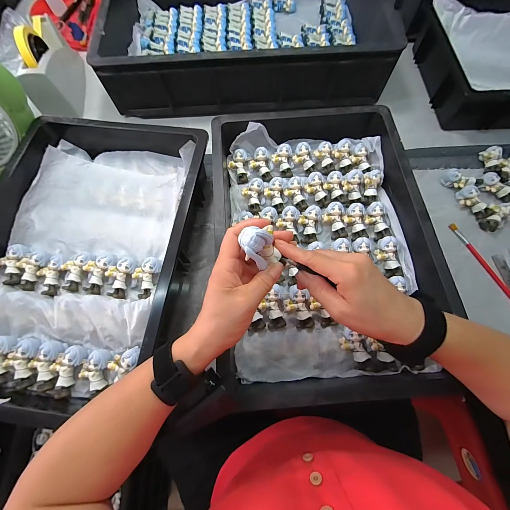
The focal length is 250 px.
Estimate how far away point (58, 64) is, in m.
0.504
